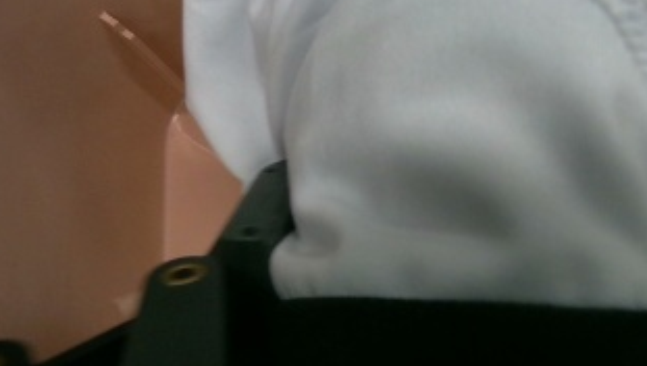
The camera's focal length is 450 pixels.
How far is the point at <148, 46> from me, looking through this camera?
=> 12.1 centimetres.
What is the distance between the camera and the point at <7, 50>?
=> 9.4 centimetres.
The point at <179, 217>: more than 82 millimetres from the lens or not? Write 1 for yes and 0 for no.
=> 1
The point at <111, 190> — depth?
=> 12.0 centimetres.
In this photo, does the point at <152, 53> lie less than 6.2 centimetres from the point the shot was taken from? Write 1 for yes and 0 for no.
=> 0
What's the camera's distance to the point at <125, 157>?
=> 12.4 centimetres.
